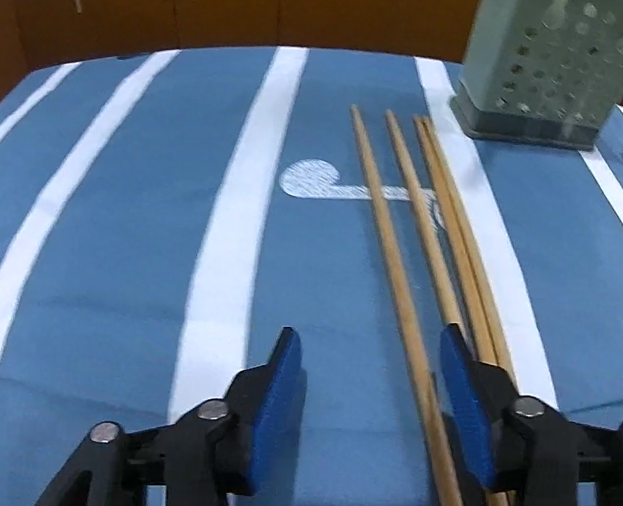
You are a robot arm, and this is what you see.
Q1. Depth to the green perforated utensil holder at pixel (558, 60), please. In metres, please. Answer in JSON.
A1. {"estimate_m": 0.192}

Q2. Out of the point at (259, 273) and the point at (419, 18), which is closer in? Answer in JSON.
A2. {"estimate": "point at (259, 273)"}

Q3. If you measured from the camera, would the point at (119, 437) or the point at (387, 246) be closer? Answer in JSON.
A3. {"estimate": "point at (119, 437)"}

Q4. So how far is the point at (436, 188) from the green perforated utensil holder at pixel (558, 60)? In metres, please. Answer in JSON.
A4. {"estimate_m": 0.130}

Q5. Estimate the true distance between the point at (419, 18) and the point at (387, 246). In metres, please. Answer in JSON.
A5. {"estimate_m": 1.320}

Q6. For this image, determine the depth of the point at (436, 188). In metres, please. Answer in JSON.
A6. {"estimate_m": 0.210}

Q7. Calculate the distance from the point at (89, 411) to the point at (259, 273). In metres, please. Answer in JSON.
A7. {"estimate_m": 0.102}

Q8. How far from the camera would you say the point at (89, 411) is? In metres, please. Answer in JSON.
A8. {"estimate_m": 0.131}

